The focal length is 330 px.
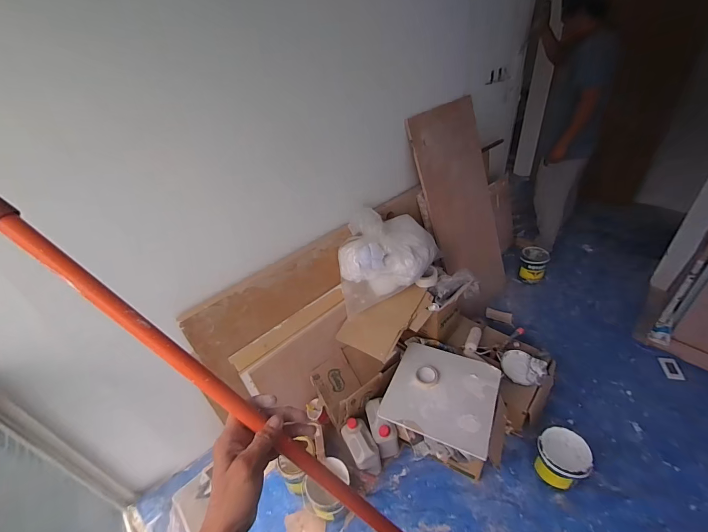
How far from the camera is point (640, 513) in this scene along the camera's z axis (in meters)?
1.26

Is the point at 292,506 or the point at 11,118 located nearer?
the point at 11,118

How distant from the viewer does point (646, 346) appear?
187.6 centimetres

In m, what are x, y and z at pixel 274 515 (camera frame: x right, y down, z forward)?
(-0.336, 1.056, 1.396)

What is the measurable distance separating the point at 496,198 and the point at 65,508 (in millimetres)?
2695

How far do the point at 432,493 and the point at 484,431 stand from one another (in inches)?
17.07

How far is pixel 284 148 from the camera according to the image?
156.0 cm

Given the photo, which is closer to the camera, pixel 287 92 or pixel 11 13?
pixel 11 13

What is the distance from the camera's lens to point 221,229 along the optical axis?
147.9 cm

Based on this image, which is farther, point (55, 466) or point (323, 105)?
point (323, 105)

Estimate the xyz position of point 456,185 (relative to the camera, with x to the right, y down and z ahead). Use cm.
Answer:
(61.0, -47.6, 196.2)

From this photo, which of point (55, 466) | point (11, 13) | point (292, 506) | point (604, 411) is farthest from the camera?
point (604, 411)

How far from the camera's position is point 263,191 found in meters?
1.56

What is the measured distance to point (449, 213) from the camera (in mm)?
1993

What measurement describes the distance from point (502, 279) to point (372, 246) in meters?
1.18

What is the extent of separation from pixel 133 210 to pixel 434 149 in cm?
147.0

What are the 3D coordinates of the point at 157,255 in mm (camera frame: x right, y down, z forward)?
(-766, -42, 1287)

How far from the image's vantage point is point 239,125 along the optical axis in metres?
1.41

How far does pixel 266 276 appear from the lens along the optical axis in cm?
139.7

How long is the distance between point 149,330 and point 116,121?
109.2cm

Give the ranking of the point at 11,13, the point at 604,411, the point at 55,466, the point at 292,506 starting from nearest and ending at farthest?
1. the point at 11,13
2. the point at 55,466
3. the point at 292,506
4. the point at 604,411

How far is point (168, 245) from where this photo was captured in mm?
1311

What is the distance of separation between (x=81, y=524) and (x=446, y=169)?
2175 mm
